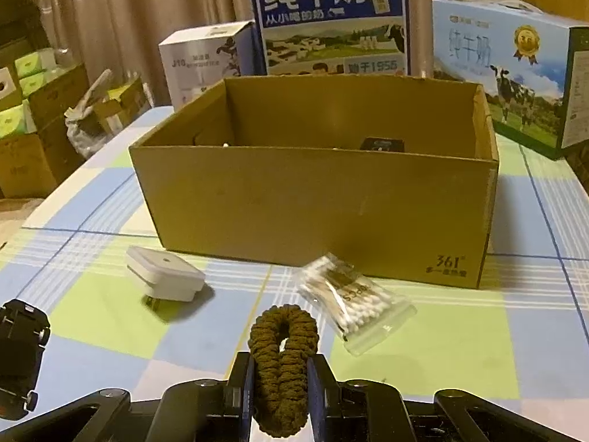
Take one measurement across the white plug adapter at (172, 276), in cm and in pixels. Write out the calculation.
Actual span ≈ 7.1 cm
Endpoints: (129, 269), (205, 283)
Span in the image = √((205 - 129)² + (283 - 269)²) = 77 px
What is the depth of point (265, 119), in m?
0.552
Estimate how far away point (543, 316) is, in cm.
32.1
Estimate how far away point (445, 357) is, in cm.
30.8
